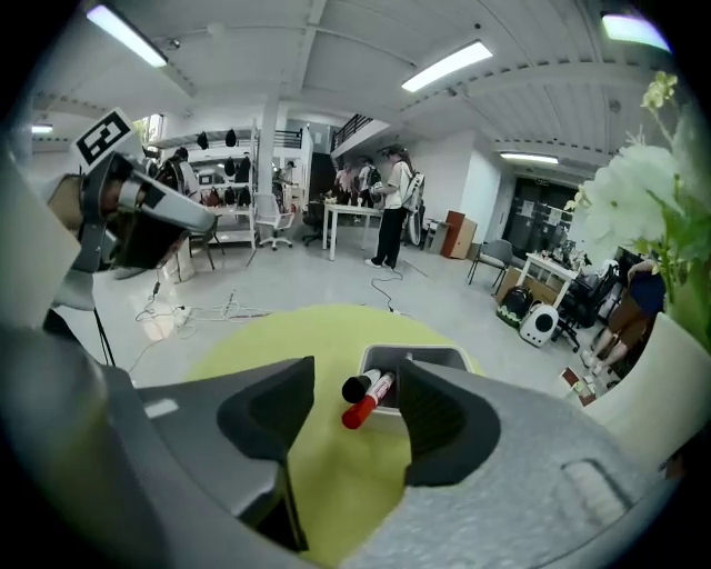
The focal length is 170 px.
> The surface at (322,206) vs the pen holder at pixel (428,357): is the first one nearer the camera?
nope
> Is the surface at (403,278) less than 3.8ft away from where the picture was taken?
nope
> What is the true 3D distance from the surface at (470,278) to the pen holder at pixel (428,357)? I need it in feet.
Somewhere around 9.5ft.
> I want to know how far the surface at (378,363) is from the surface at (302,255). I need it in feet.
~8.0ft
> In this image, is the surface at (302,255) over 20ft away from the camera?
nope
